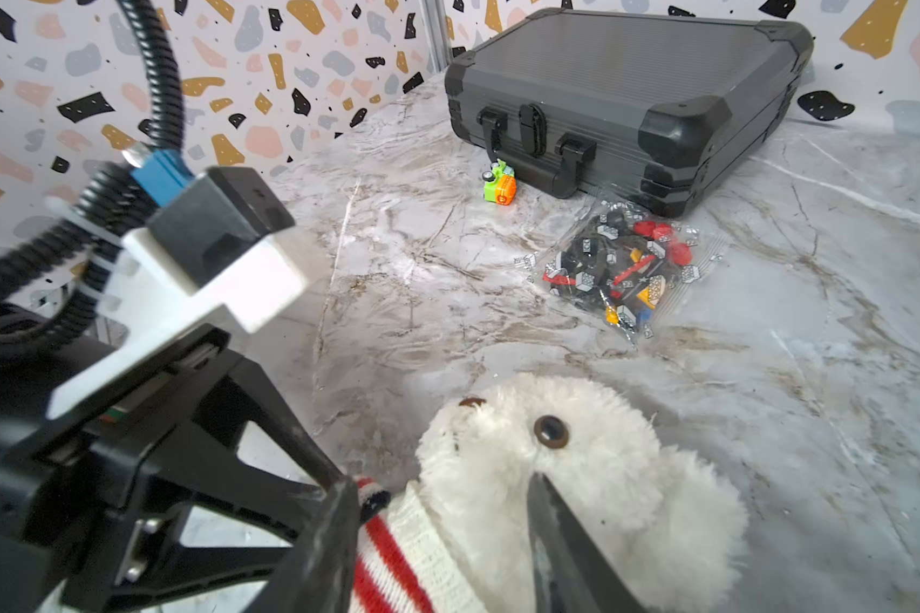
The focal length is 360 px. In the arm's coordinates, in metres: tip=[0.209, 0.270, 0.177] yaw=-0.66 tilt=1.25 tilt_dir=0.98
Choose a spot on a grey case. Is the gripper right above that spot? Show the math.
Grey case: pixel (621, 103)
Going straight down, the gripper lands at: (480, 554)
Error right in the picture ≈ 0.154 m
Error up in the picture ≈ 0.301 m
Picture right, in the arm's axes = (cos(yaw), sin(yaw)) = (cos(-0.66), sin(-0.66)) = (0.790, -0.613)
Picture up, in the arm's axes = (-sin(yaw), cos(yaw)) = (0.613, 0.790)
Move = error right × picture right + error up × picture up = 0.154 × (0.790, -0.613) + 0.301 × (0.613, 0.790) = (0.306, 0.143) m
Target = tip + move = (0.209, 0.270) + (0.306, 0.143) = (0.515, 0.413) m
Distance to move = √(0.306² + 0.143²) = 0.338 m
Lined up (within 0.02 m)? 0.338 ≥ 0.02, so no
